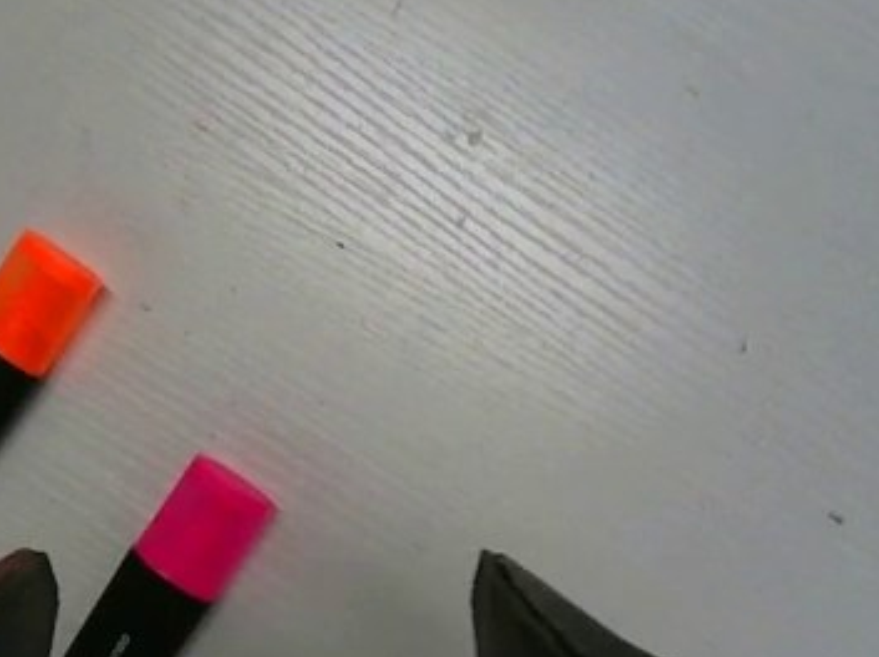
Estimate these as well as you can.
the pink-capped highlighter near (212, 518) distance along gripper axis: 7.3 centimeters
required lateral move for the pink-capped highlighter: left
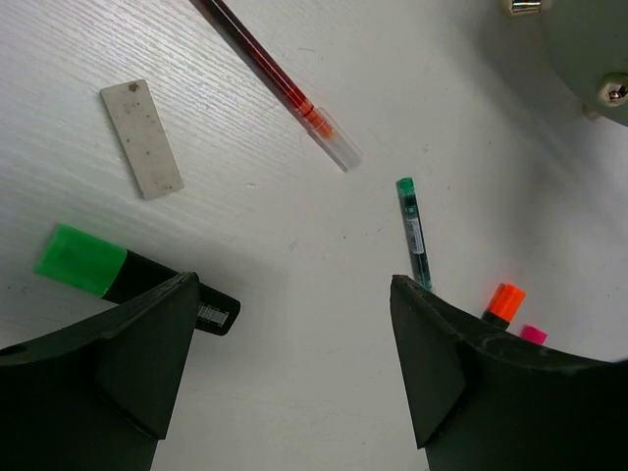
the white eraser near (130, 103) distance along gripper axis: 7.8 centimeters
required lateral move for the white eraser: left
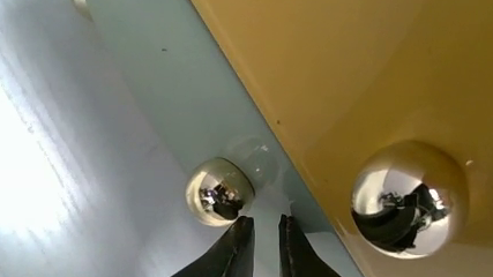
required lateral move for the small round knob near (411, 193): right
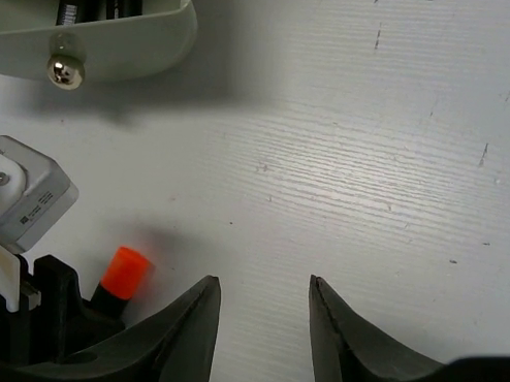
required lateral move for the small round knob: left
